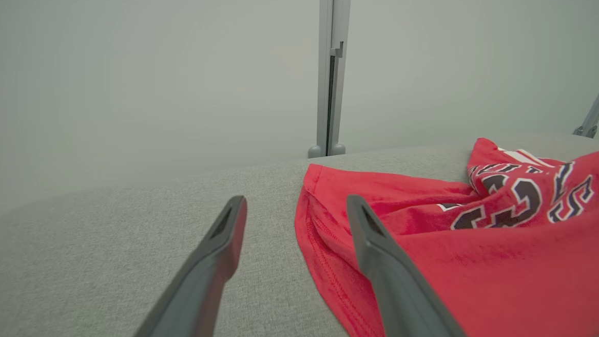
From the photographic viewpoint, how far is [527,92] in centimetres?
78.3

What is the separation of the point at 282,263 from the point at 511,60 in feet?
2.968

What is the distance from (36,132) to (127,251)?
23.07 inches

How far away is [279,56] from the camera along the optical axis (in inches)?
23.86

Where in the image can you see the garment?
(487, 261)

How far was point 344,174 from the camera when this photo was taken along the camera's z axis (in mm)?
320

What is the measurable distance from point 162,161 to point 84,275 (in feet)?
1.659

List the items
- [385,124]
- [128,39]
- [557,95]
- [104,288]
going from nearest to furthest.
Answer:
1. [104,288]
2. [128,39]
3. [385,124]
4. [557,95]

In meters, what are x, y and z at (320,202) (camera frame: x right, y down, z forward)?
(0.022, 0.035, 0.261)

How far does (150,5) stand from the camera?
1.674ft

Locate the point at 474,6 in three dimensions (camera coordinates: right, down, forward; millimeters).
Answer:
(439, -406, 629)

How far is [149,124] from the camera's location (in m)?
0.616

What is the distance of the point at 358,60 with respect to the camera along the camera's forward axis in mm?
643

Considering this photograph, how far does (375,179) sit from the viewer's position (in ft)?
0.990

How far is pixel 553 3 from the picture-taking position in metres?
0.657

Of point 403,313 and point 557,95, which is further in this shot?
point 557,95

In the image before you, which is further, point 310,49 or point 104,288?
point 310,49

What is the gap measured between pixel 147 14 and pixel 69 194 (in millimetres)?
387
